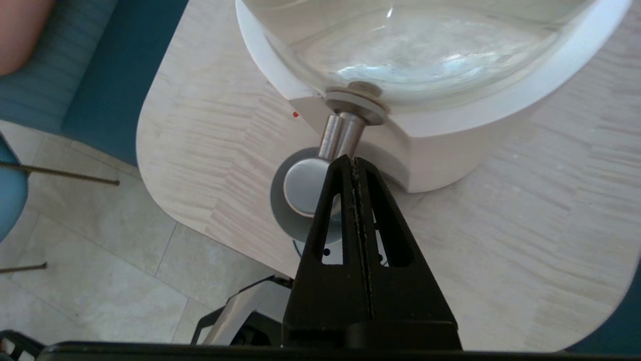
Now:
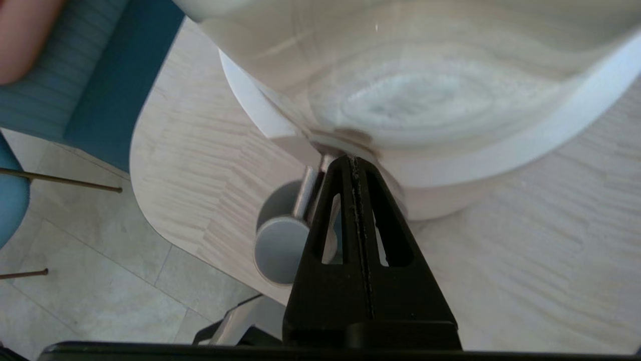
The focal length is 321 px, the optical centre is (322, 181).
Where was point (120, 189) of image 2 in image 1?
[117, 182]
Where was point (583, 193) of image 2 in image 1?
[570, 163]
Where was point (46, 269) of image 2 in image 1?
[45, 263]
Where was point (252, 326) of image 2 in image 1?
[254, 311]
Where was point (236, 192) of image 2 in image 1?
[242, 172]
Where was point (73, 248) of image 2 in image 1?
[72, 242]
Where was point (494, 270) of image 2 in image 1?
[488, 237]
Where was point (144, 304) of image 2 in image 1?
[146, 295]
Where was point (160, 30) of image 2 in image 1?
[156, 20]
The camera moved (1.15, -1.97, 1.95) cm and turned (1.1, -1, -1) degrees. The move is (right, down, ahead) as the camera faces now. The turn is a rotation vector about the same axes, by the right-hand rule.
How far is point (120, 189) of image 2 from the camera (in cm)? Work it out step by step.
Match in image 1: (117, 182)
Lens distortion: small
With the camera's turn undone = (117, 182) rotated by (-1.1, 1, 1) degrees = (125, 185)
Shift in x = 125 - 120 = 5 px, too small to triangulate
Depth by eye ≈ 143.4 cm
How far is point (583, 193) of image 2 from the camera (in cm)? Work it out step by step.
Match in image 1: (570, 163)
Lens distortion: small
With the camera's turn undone = (570, 163) rotated by (-1.1, 1, 1) degrees = (579, 173)
Shift in y = 173 - 193 = -20 px
Pixels from centre = 173 - 181 = -8 px
Depth = (focal length × move down - pixels from centre × move ahead) / shift = (321 × (-1.97) - (-8) × 1.95) / (-20) = (-632.37 - (-15.6)) / (-20) = -616.77 / (-20) = 30.8 cm
